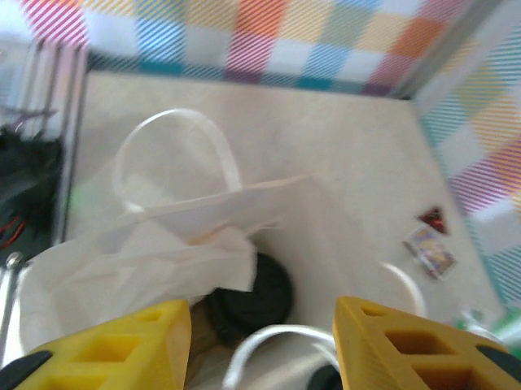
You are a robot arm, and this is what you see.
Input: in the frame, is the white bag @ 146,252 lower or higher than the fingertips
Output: higher
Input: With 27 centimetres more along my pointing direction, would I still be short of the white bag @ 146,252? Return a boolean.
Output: false
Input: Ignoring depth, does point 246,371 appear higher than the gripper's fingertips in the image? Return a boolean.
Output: false
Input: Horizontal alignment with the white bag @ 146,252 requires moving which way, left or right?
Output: left
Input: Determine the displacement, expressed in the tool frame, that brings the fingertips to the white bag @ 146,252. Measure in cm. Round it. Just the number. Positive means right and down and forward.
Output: -8, 6, 11
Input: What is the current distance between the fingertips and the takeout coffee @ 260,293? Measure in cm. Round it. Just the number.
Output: 24
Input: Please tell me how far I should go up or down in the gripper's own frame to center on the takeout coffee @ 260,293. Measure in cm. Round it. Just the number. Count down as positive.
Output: 16
